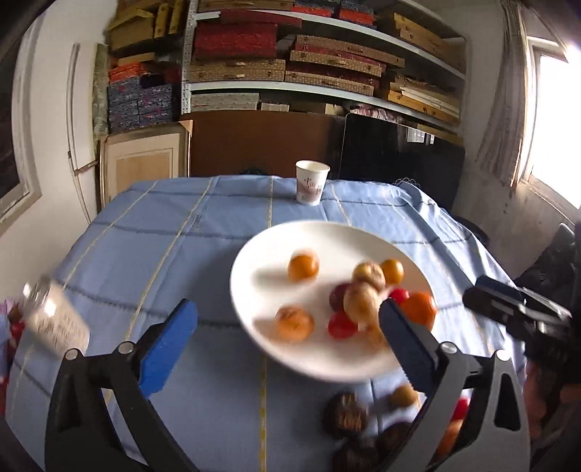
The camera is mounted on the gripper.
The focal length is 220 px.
Prompt: When the wrist drifts right in the image from above the white paper cup, is it going toward or away from the orange at column 420, row 310?
Response: toward

Prompt: Is it false that the orange at column 420, row 310 is closer to the camera than the white paper cup?
Response: no

Prompt: Trimming the picture from its right side, which would disappear sooner: the orange at column 420, row 310 or the white paper cup?
Response: the orange

Prompt: Suppose someone insists the orange at column 420, row 310 is not farther from the camera than the white paper cup. Are they wrong or right?
Response: right

